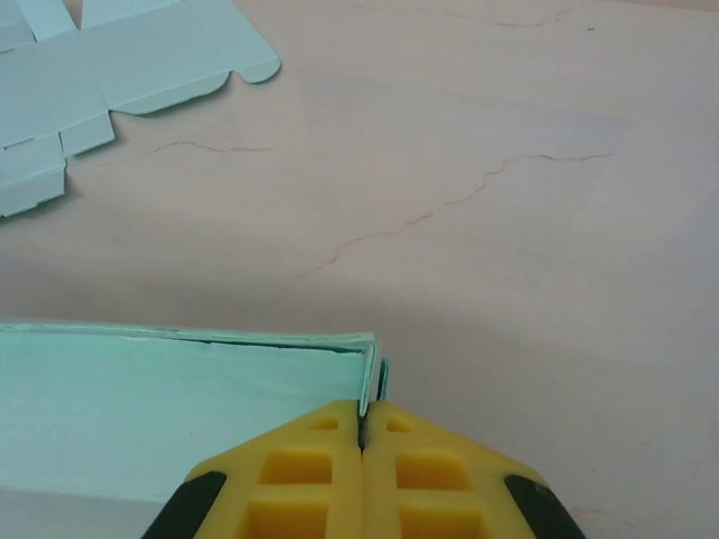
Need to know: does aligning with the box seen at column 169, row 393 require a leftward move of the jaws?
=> yep
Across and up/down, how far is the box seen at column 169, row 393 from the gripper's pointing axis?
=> left 8.0 cm, down 5.5 cm
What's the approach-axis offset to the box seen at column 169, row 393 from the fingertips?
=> 6.9 cm
